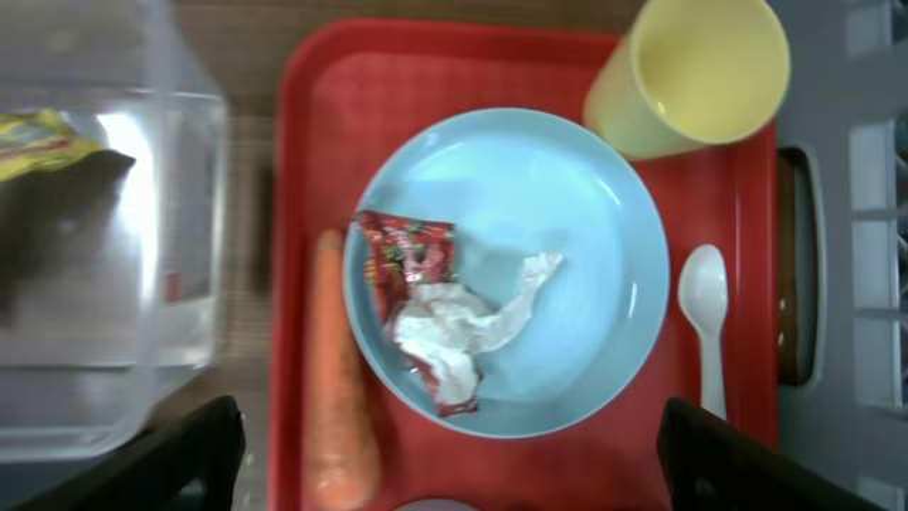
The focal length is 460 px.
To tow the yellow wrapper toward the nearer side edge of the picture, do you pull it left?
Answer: yes
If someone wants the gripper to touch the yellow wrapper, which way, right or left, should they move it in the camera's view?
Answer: left
